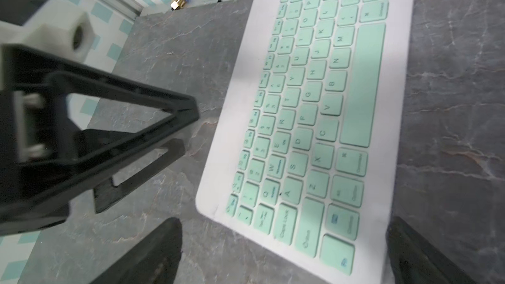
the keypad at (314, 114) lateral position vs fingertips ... 0.02 metres right
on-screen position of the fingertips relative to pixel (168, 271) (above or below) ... above
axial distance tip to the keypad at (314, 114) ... 0.08 metres
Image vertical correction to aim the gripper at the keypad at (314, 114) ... up
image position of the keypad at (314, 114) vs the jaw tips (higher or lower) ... higher
